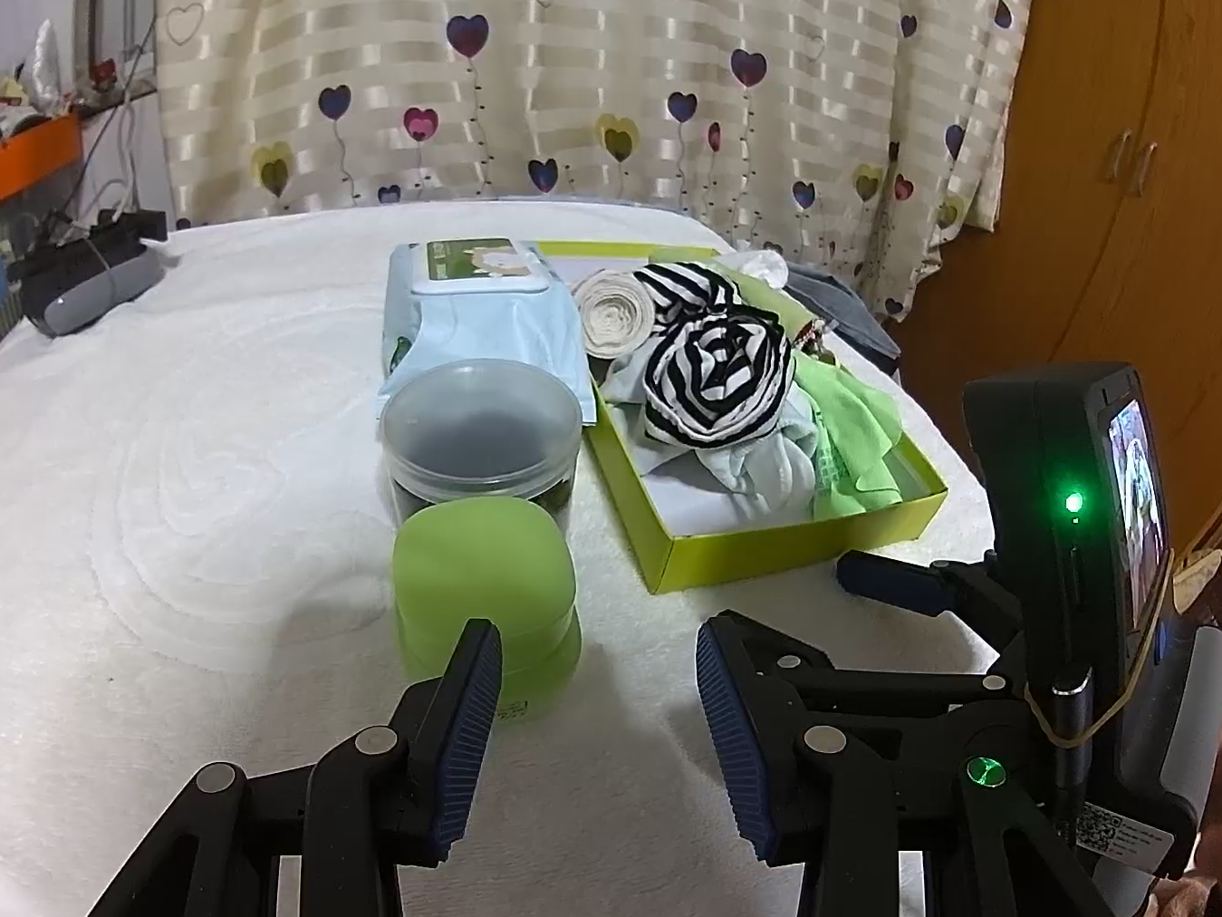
For horizontal centring in the image, the green cloth at <854, 436> has to move to the left.
Which way the black-and-white striped roll at <717, 363> moves to reach the pale blue wipes pack at <477, 317>, left or right in the image: left.
toward the green cloth at <854, 436>, the camera-relative depth direction for the green jar at <483, 591>: farther
The pale blue wipes pack at <477, 317> sits, compared with the yellow-green box at <778, 548>, to the left in the photo.
direction to move the black-and-white striped roll at <717, 363> to reach the green jar at <483, 591>, left or right: left
the green jar at <483, 591> is the destination; in depth from the camera, the yellow-green box at <778, 548> goes closer
